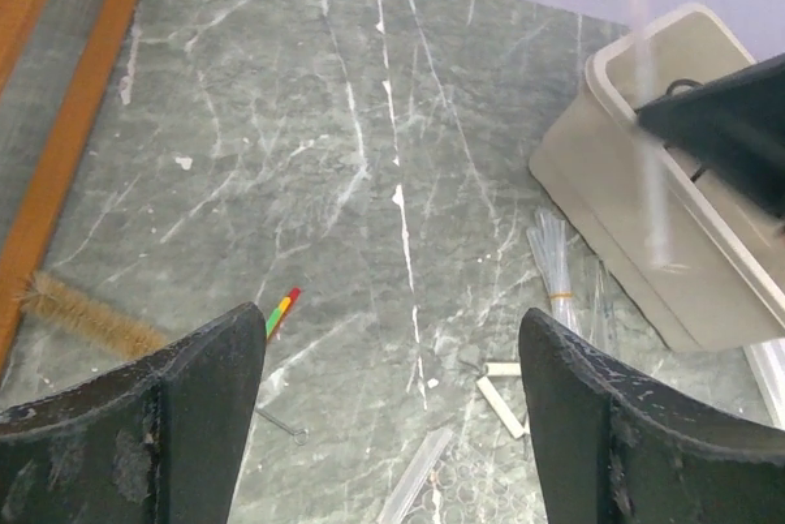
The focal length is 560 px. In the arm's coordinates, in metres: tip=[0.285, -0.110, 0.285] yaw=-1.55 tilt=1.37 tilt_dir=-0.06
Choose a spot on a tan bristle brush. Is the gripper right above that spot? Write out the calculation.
Tan bristle brush: at (52, 304)
Where the gripper would land: (250, 444)
Gap right in the image ≈ -0.134 m
Gap up in the image ≈ 0.071 m
Image right, in the arm's axes = (cos(yaw), sin(yaw)) = (cos(-1.55), sin(-1.55)) = (0.021, -1.000)
Image up, in the arm's axes = (-sin(yaw), cos(yaw)) = (1.000, 0.021)
Move = gap right × image right + gap up × image up = -0.134 × (0.021, -1.000) + 0.071 × (1.000, 0.021) = (0.068, 0.135) m
New position = tip + move = (0.285, -0.110) + (0.068, 0.135) = (0.353, 0.025) m
Distance to move = √(0.068² + 0.135²) = 0.151 m
Lined up (within 0.02 m)? 0.151 ≥ 0.02, so no
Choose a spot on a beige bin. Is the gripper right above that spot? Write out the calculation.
Beige bin: at (750, 291)
Where the gripper would land: (250, 444)
Gap right in the image ≈ 0.341 m
Gap up in the image ≈ 0.116 m
Image right, in the arm's axes = (cos(yaw), sin(yaw)) = (cos(-1.55), sin(-1.55)) = (0.021, -1.000)
Image up, in the arm's axes = (-sin(yaw), cos(yaw)) = (1.000, 0.021)
Move = gap right × image right + gap up × image up = 0.341 × (0.021, -1.000) + 0.116 × (1.000, 0.021) = (0.123, -0.339) m
New position = tip + move = (0.285, -0.110) + (0.123, -0.339) = (0.408, -0.449) m
Distance to move = √(0.123² + (-0.339)²) = 0.361 m
Lined up (within 0.02 m)? 0.361 ≥ 0.02, so no
